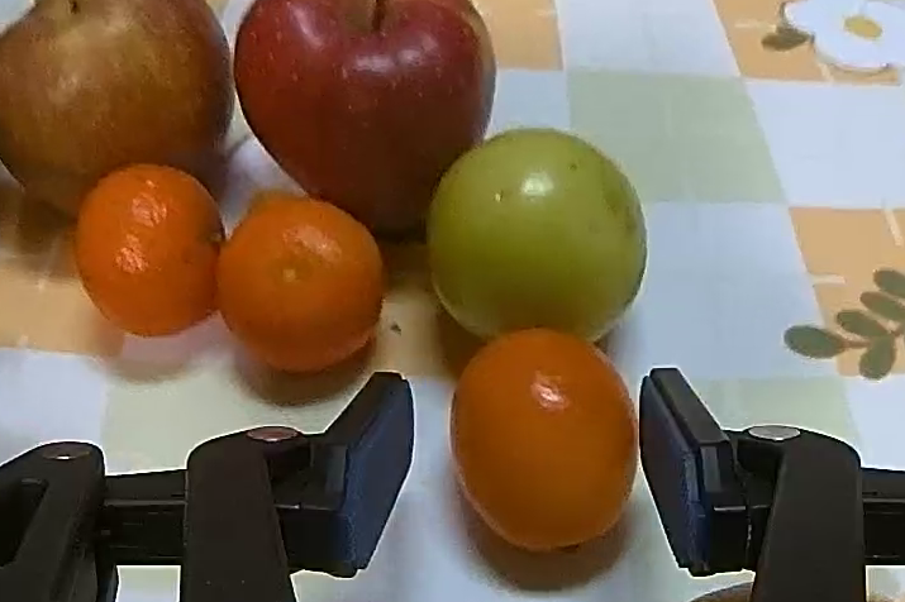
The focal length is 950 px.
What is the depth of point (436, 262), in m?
0.208
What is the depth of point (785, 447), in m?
0.101
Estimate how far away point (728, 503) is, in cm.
10.2
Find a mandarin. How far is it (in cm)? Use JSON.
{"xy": [547, 435], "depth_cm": 16.3}
